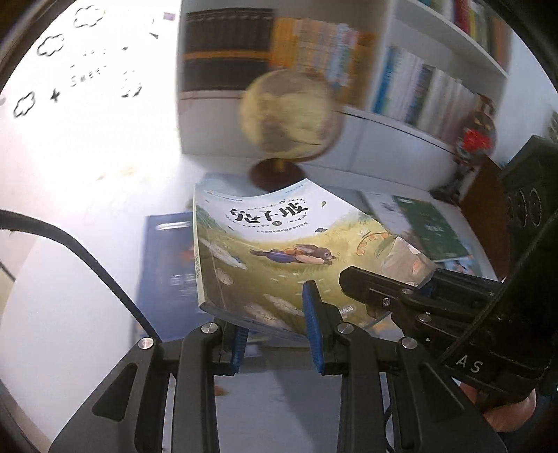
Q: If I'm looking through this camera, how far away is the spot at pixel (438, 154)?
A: 498 mm
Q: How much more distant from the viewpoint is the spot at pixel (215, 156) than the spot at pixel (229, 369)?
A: 484 mm
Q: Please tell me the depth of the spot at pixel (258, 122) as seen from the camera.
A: 332 mm
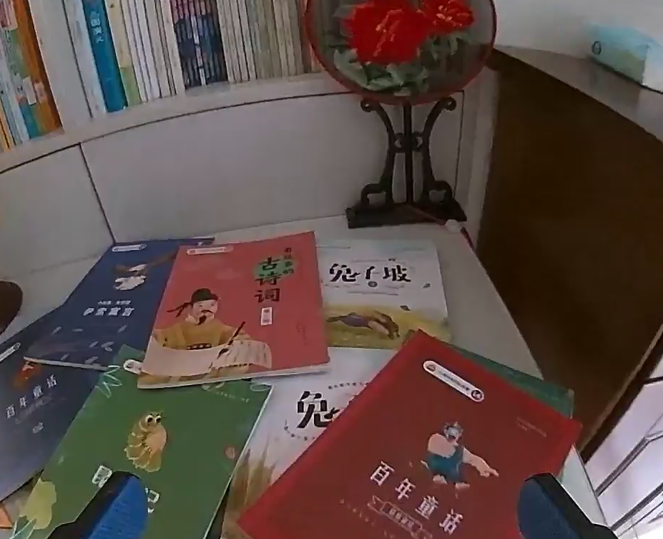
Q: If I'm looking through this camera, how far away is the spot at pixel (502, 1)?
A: 424 mm
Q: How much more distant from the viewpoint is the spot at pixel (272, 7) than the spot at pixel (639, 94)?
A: 127 mm
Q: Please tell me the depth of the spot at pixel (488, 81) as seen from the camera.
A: 480 mm
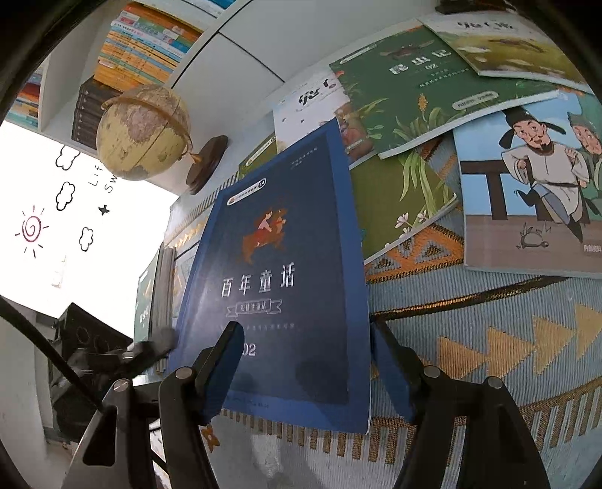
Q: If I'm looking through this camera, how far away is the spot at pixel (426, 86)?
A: 114 mm
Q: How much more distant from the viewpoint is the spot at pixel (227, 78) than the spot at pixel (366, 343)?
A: 204 mm
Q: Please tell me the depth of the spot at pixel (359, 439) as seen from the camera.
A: 101 mm
